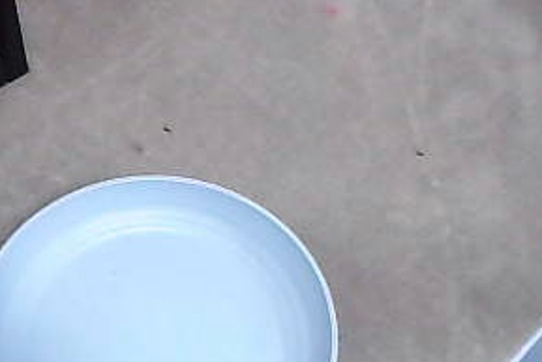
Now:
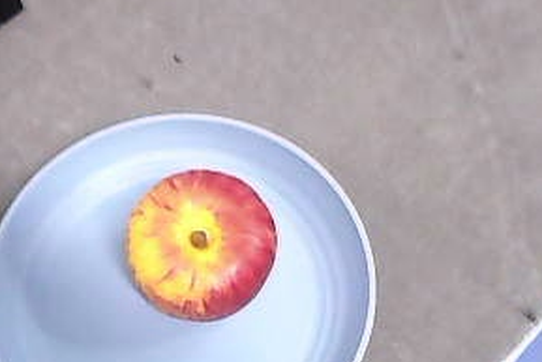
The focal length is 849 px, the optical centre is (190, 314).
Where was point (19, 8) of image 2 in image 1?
[25, 70]
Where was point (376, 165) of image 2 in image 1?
[341, 240]
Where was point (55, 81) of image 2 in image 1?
[53, 138]
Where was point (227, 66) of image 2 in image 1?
[213, 140]
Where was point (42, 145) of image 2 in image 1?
[36, 193]
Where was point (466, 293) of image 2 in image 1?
[417, 360]
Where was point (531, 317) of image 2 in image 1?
out of view
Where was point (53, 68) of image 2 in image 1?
[52, 126]
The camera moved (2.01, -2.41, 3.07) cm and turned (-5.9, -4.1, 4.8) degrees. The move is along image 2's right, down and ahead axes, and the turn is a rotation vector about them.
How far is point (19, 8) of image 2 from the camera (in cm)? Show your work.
In image 1: (25, 70)
Lens distortion: small
Without the rotation = (25, 70) rotated by (5.9, 4.1, -4.8) degrees = (59, -11)
Disparity in x = 59 - 19 = 40 px
Pixels from centre = 59 - 190 = -131 px
Depth = (focal length · move right - pixels from centre · move ahead) / disparity = (849 · 2.01 - (-131) · 3.07) / 40 = (1706.49 - (-402.17)) / 40 = 2108.66 / 40 = 52.7 cm
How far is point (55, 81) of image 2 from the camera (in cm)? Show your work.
In image 1: (53, 138)
Lens distortion: small
Without the rotation = (53, 138) rotated by (5.9, 4.1, -4.8) degrees = (94, 57)
Disparity in x = 94 - 55 = 39 px
Pixels from centre = 94 - 190 = -96 px
Depth = (focal length · move right - pixels from centre · move ahead) / disparity = (849 · 2.01 - (-96) · 3.07) / 39 = (1706.49 - (-294.72)) / 39 = 2001.21 / 39 = 51.3 cm
